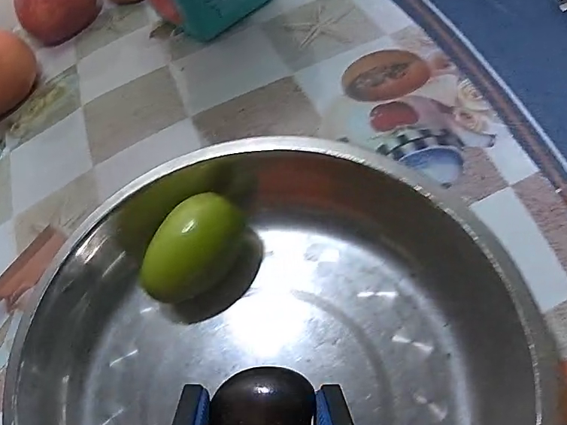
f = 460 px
Scanning upward from the bottom edge of the image, which of the small green fruit at (193, 247) or the dark rounded fruit at (260, 416) do you hit first?
=> The dark rounded fruit.
If I tell someone to run a cable straight from the camera to one object, which needs less cable, the small green fruit at (193, 247) or the dark rounded fruit at (260, 416)?
=> The dark rounded fruit.
Relative to the dark rounded fruit at (260, 416), does the small green fruit at (193, 247) belong to the foreground or the background of the shot?
=> The background.
If the small green fruit at (193, 247) were pushed directly away from the centre of the photo, which way would it move in the image, left or right?
=> Left.
